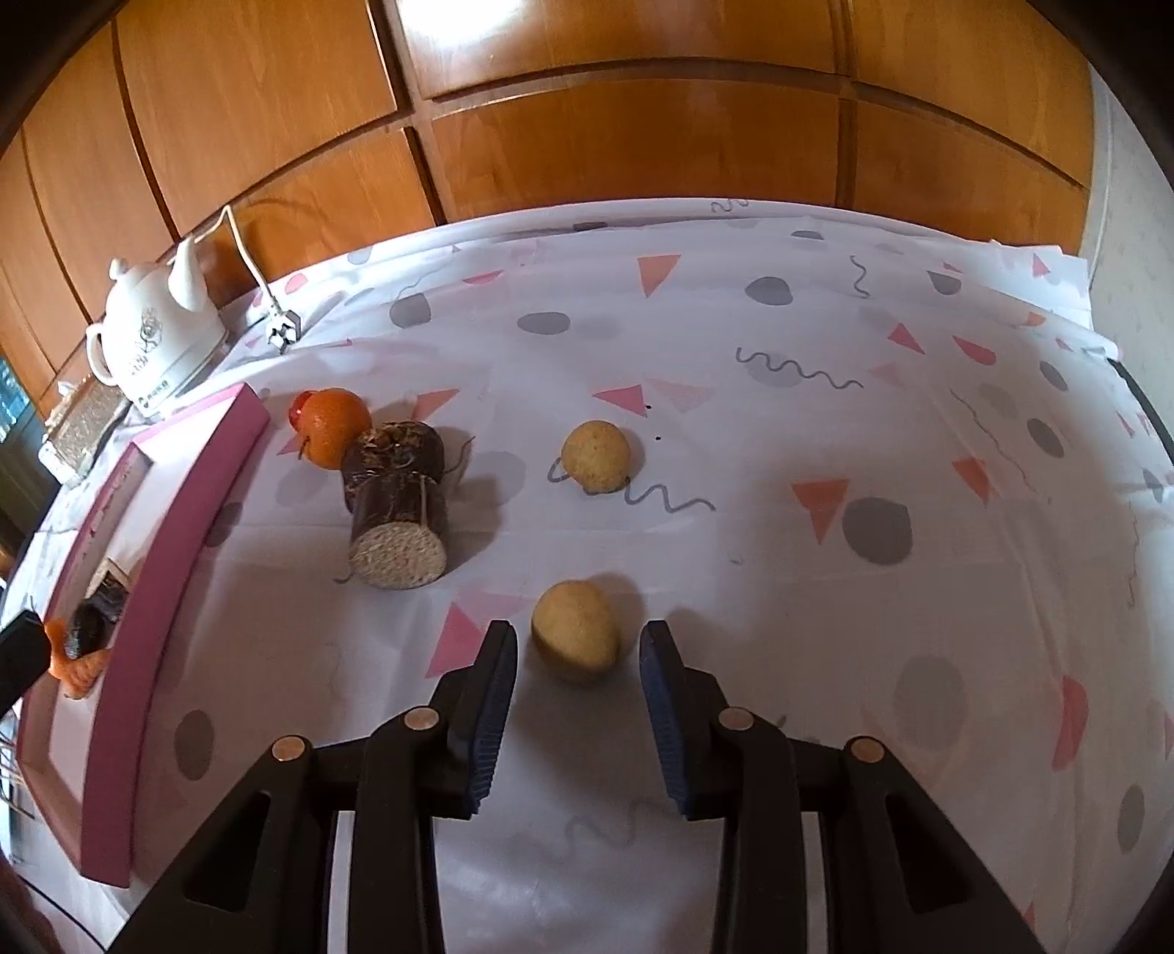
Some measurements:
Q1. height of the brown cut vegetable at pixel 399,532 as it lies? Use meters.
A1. 0.031

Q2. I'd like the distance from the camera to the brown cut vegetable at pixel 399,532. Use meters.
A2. 0.137

